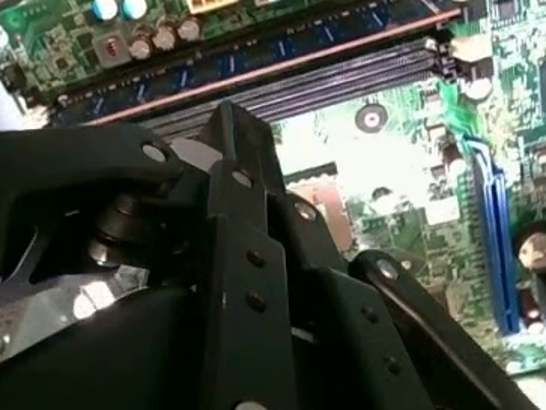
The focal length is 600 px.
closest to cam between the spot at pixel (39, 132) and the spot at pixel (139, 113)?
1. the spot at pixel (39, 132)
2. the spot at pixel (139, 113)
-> 1.
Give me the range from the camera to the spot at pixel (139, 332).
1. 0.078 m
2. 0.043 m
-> 1.
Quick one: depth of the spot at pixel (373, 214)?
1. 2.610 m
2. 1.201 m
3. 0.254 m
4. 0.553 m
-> 3.
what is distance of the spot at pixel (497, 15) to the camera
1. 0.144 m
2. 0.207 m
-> 2.
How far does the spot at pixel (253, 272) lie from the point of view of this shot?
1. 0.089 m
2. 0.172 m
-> 1.
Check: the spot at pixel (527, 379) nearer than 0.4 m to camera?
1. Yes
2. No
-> 1.
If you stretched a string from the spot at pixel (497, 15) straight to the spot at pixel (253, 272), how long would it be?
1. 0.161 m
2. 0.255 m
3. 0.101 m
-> 1.
